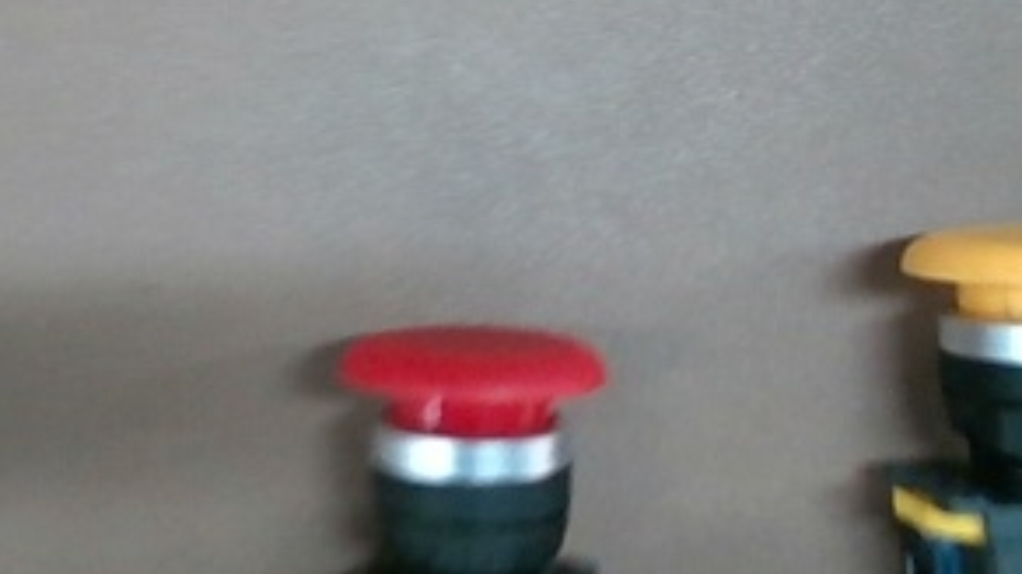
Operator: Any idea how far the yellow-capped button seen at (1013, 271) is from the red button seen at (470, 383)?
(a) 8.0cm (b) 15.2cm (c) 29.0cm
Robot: a
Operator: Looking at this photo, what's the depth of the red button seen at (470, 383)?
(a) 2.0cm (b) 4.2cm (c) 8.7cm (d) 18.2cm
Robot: d
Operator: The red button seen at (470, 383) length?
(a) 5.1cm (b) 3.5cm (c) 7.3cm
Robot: b
